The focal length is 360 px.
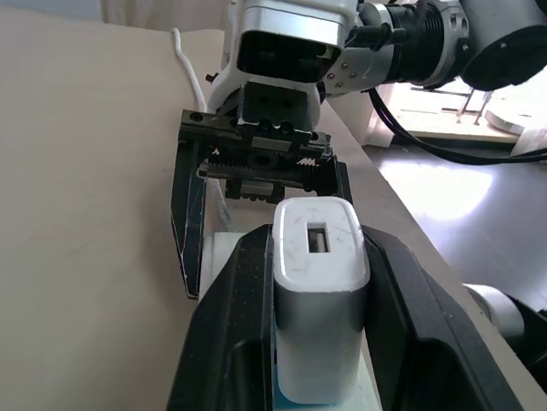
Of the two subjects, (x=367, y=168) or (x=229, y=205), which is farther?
(x=367, y=168)

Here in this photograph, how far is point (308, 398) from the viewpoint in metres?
0.099

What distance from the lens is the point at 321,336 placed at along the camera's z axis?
0.084m

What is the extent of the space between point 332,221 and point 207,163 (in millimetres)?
111

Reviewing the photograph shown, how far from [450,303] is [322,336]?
31mm

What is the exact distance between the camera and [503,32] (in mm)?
252

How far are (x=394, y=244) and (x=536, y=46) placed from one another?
10.82 inches

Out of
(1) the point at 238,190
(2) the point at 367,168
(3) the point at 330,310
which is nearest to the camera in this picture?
(3) the point at 330,310

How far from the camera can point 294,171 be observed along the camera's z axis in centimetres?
19.5

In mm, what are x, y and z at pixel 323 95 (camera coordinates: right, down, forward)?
(31, -69, 225)

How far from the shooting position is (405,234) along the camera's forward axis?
231 millimetres

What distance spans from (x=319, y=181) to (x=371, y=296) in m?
0.115

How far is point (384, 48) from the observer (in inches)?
9.96

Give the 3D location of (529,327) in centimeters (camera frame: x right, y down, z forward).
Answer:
(25.6, 12.3, 35.0)

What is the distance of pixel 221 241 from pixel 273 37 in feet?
0.267

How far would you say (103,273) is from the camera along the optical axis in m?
0.177

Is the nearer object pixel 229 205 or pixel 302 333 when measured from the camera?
pixel 302 333

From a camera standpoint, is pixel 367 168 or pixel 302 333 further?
pixel 367 168

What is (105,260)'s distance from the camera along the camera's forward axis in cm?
18.4

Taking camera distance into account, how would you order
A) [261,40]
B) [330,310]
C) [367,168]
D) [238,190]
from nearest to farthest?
1. [330,310]
2. [261,40]
3. [238,190]
4. [367,168]

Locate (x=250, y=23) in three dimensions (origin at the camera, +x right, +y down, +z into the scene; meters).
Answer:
(-0.008, -0.065, 0.129)

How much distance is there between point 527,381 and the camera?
152mm

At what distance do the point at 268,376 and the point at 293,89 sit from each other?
14.6 cm
